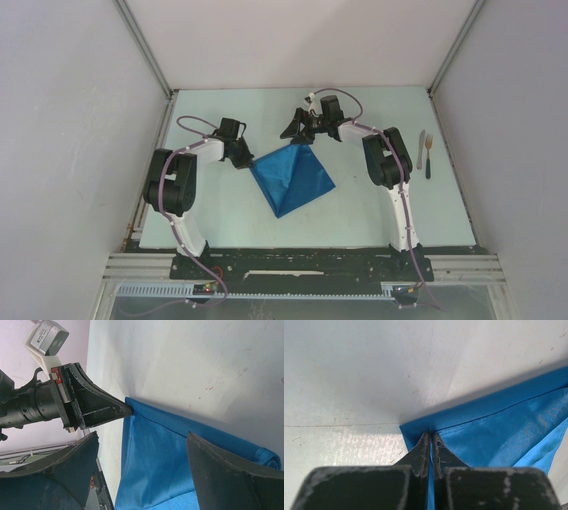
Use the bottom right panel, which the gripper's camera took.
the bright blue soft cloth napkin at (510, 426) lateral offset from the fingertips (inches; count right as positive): 3
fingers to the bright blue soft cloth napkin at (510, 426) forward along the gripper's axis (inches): 1
